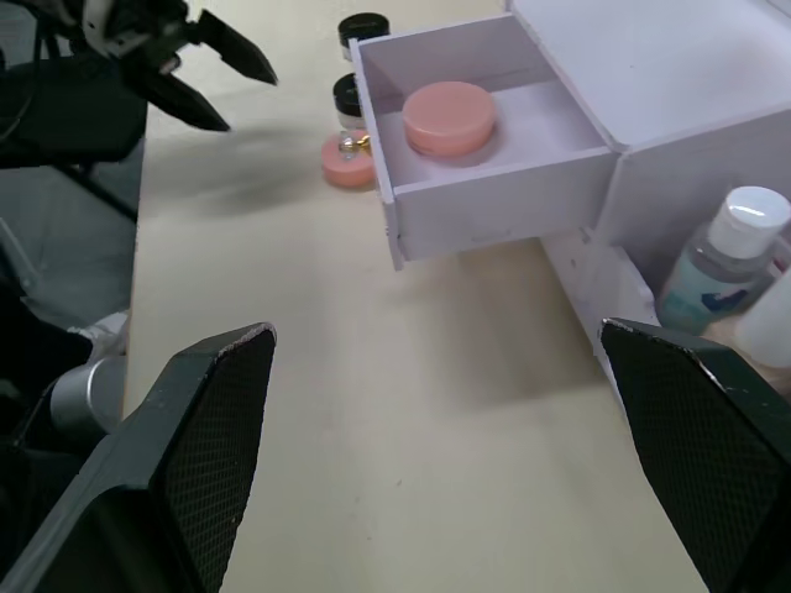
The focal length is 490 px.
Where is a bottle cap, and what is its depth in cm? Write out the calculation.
Location: (745, 227)
Endpoints: (730, 256), (769, 189)
Size in the image = √((769 - 730)² + (256 - 189)²) = 78 px
Physical size ≈ 2.9 cm
Distance = focal length · physical size / size in the image = 490 · 2.9 / 78 = 18.2 cm
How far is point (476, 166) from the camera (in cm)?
27.3
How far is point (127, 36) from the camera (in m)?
0.330
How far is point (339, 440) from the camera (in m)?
0.268
